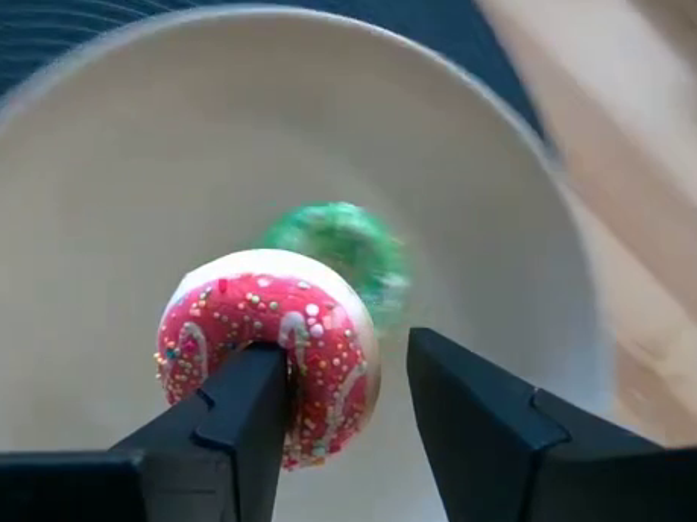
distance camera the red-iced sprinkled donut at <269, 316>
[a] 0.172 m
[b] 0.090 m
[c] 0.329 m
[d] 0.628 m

b

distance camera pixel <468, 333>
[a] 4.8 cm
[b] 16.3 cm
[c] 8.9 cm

b

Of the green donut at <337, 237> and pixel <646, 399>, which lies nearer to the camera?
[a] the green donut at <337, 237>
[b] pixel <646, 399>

a

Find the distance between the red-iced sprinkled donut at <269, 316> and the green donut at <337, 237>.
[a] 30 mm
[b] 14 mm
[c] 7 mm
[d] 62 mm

d

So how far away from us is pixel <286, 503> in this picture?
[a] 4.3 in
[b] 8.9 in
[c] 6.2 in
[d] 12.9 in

c

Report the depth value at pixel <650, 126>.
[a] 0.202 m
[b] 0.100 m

a

